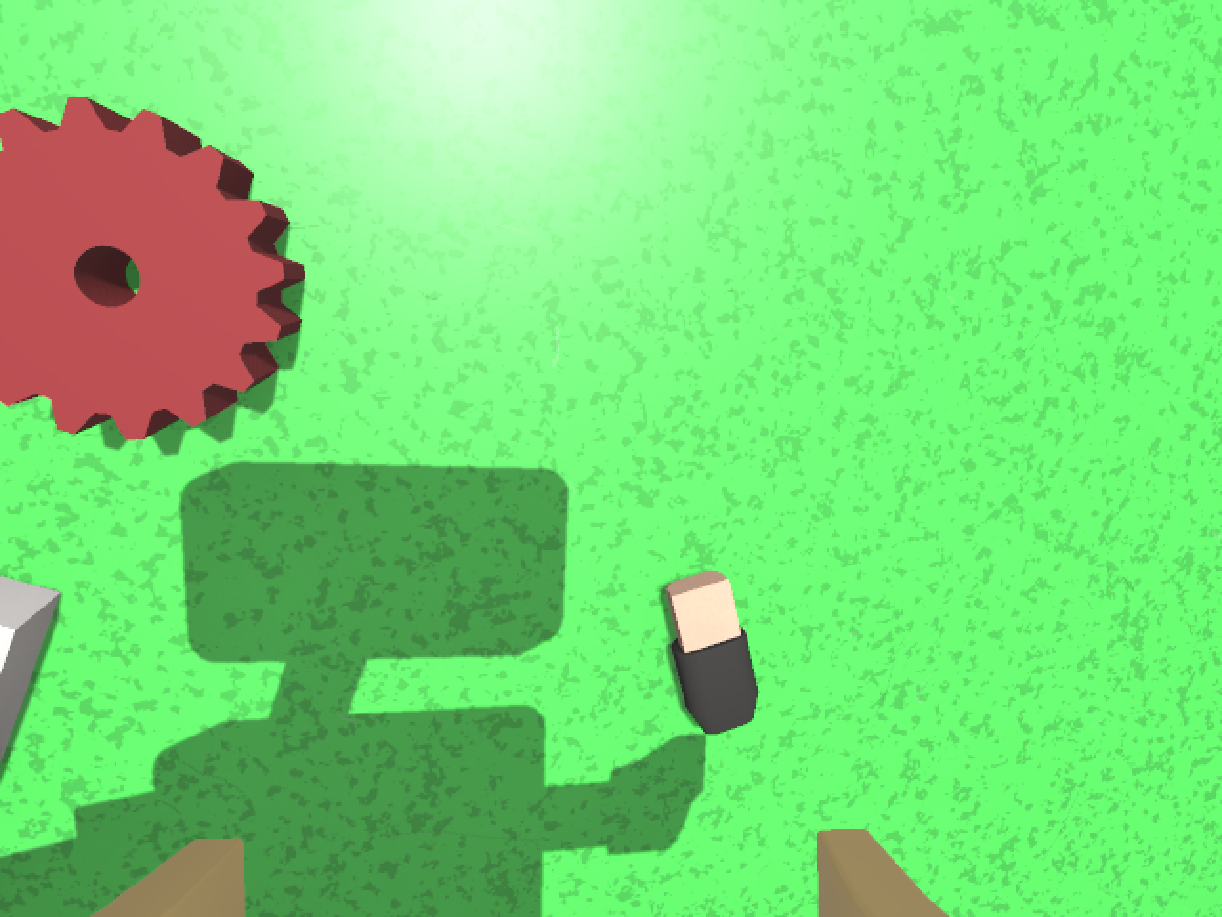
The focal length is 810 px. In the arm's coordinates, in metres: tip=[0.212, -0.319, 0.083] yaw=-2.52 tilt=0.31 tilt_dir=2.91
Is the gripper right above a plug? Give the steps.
Plug: pixel (713, 652)
Spot straight below the gripper: (502, 689)
Gap right in the image ≈ 0.045 m
Gap up in the image ≈ 0.008 m
Image right, in the arm's axes = (cos(yaw), sin(yaw)) = (cos(-2.52), sin(-2.52)) = (-0.813, -0.582)
Image up, in the arm's axes = (-sin(yaw), cos(yaw)) = (0.582, -0.813)
Move = gap right × image right + gap up × image up = 0.045 × (-0.813, -0.582) + 0.008 × (0.582, -0.813) = (-0.032, -0.033) m
New position = tip + move = (0.212, -0.319) + (-0.032, -0.033) = (0.180, -0.352) m
Distance to move = √((-0.032)² + (-0.033)²) = 0.046 m
Lined up (within 0.02 m)? 0.046 ≥ 0.02, so no
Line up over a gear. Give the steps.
Gear: pixel (174, 251)
Spot straight below the gripper: (502, 689)
Gap right in the image ≈ -0.047 m
Gap up in the image ≈ 0.093 m
Image right, in the arm's axes = (cos(yaw), sin(yaw)) = (cos(-2.52), sin(-2.52)) = (-0.813, -0.582)
Image up, in the arm's axes = (-sin(yaw), cos(yaw)) = (0.582, -0.813)
Move = gap right × image right + gap up × image up = -0.047 × (-0.813, -0.582) + 0.093 × (0.582, -0.813) = (0.092, -0.048) m
New position = tip + move = (0.212, -0.319) + (0.092, -0.048) = (0.304, -0.367) m
Distance to move = √(0.092² + (-0.048)²) = 0.104 m
Already lined up (within 0.02 m)? 0.104 ≥ 0.02, so no
